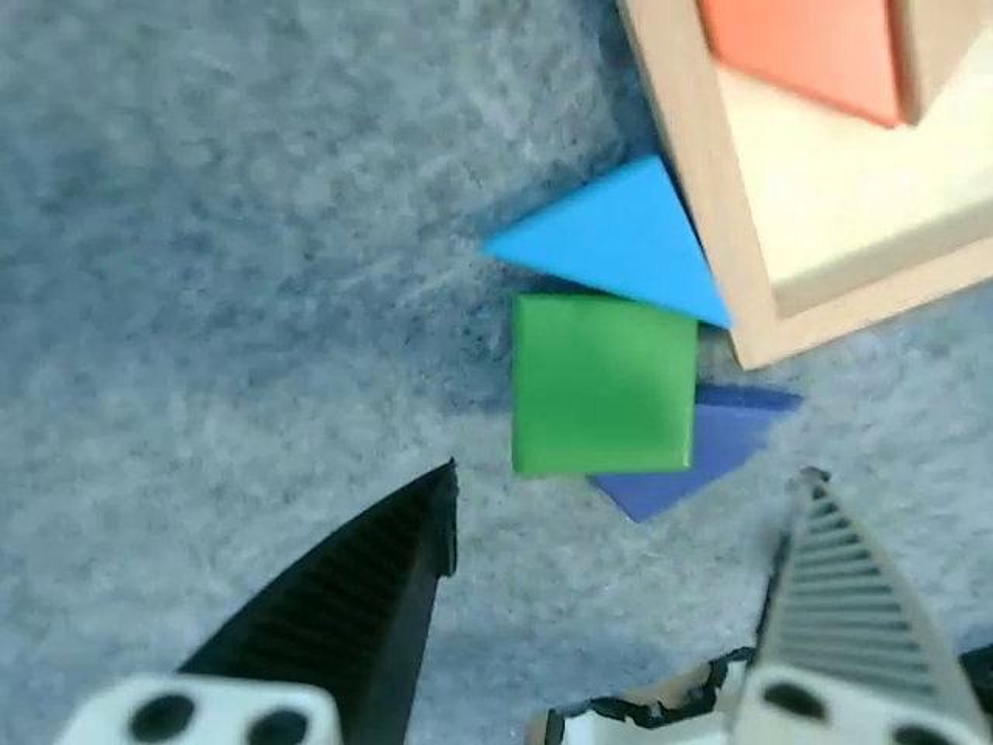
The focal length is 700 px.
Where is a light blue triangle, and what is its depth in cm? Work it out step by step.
Location: (616, 242)
Edge pixels: (605, 290), (646, 155)
Size in the image = √((646 - 605)² + (290 - 155)²) = 141 px
Actual size ≈ 2.5 cm
Distance from the camera = focal length × actual size / size in the image = 700 × 2.5 / 141 = 12.4 cm
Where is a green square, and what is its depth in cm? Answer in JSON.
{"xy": [601, 385], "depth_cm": 13.8}
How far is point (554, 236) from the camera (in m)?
0.125
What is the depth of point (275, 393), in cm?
15.1
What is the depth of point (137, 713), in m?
0.072
